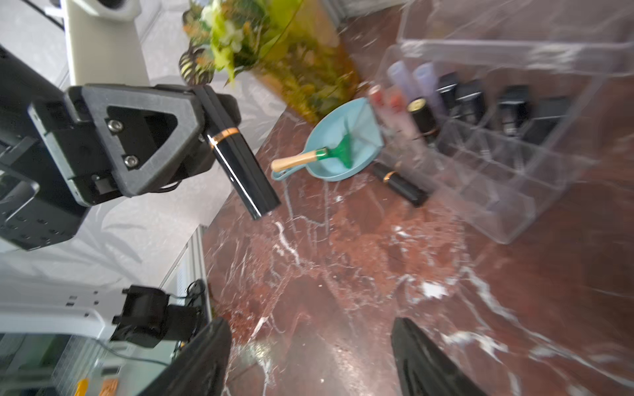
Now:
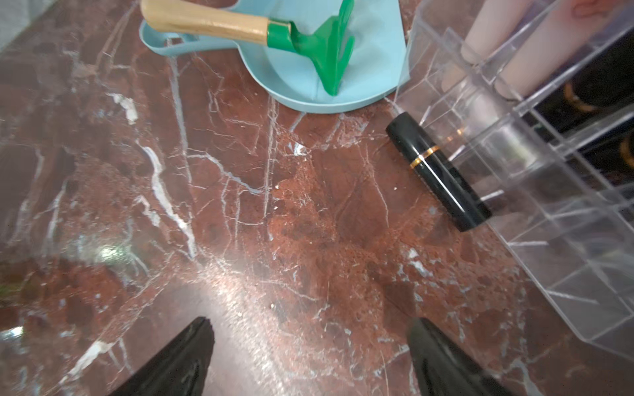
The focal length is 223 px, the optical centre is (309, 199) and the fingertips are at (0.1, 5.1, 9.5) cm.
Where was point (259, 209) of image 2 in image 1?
[324, 232]
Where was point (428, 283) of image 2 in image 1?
[408, 240]
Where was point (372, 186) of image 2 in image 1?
[373, 202]
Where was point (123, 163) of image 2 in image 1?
[268, 232]
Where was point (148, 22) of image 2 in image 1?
[274, 170]
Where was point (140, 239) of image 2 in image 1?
[276, 263]
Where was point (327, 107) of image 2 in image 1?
[347, 173]
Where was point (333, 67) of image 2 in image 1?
[348, 155]
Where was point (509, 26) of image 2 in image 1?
[409, 119]
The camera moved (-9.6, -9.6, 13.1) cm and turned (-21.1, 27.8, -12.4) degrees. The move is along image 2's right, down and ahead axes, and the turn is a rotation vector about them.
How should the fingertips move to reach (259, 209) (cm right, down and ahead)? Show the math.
Match in image 1: (324, 232)
Lens distortion: small
Without the rotation = (324, 232) rotated by (21.1, -27.8, 12.4) degrees = (210, 137)
Parallax in y = 137 - 209 = -72 px
Pixels from centre = 137 - 199 = -62 px
Depth = (focal length * move down - pixels from centre * move ahead) / parallax = (223 * (-9.6) - (-62) * 13.1) / (-72) = (-2140.8 - (-812.2)) / (-72) = -1328.6 / (-72) = 18.5 cm
Right of the camera = (x - centre x) * depth / focal length = (259 - 309) * 18.5 / 223 = -4.1 cm
Down from the camera = (y - centre y) * depth / focal length = (209 - 199) * 18.5 / 223 = 0.8 cm
Offset = (right, down, depth) - fingertips = (-4.1, 0.8, 18.5) - (0.1, 5.1, 9.5) = (-4.2, -4.3, 9.0) cm
If I closed now, would that point be between the fingertips? no
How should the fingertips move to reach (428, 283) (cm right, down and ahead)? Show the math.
Match in image 1: (408, 240)
Lens distortion: small
Without the rotation = (408, 240) rotated by (21.1, -27.8, 12.4) degrees = (292, 163)
Parallax in x = 292 - 428 = -136 px
Pixels from centre = 292 - 309 = -17 px
Depth = (focal length * move right - pixels from centre * move ahead) / parallax = (223 * (-9.6) - (-17) * 13.1) / (-136) = (-2140.8 - (-222.7)) / (-136) = -1918.1 / (-136) = 14.1 cm
Right of the camera ~ 7.5 cm
Down from the camera ~ 5.0 cm
Offset = (right, down, depth) - fingertips = (7.5, 5.0, 14.1) - (0.1, 5.1, 9.5) = (7.4, -0.1, 4.6) cm
If I closed now, would that point be between the fingertips? no
